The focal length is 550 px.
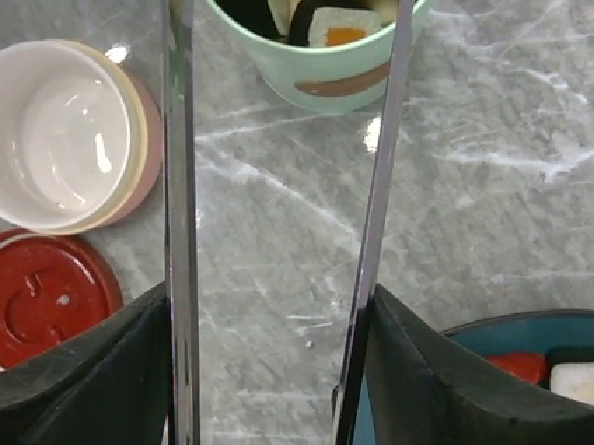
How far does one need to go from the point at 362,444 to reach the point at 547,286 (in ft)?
0.504

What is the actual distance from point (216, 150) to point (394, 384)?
0.279 m

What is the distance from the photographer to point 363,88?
278 millimetres

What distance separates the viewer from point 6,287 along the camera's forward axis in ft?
1.220

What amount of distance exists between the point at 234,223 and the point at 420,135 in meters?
0.133

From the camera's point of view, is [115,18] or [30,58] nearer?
[30,58]

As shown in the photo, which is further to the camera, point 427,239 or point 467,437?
point 427,239

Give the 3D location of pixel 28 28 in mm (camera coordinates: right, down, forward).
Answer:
(-183, -132, 370)

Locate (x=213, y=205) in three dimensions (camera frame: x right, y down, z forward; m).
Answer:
(-0.055, -0.012, 0.365)

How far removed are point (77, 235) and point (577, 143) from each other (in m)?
0.331

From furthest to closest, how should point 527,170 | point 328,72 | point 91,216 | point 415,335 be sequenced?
point 527,170
point 91,216
point 328,72
point 415,335

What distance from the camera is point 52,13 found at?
1.207 feet

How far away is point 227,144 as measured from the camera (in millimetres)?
362

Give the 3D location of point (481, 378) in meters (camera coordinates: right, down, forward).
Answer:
(0.028, 0.024, 0.083)

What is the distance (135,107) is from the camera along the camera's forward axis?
31.9 centimetres

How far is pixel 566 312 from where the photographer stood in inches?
12.84

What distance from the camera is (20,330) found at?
1.235ft

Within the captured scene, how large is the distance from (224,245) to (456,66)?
18.7 cm

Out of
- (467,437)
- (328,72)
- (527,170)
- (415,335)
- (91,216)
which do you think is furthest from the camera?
(527,170)

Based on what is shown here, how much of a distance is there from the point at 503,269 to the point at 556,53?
13.7cm

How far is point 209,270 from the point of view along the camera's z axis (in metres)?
0.368

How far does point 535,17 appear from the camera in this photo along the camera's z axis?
13.33 inches

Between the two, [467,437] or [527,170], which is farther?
[527,170]
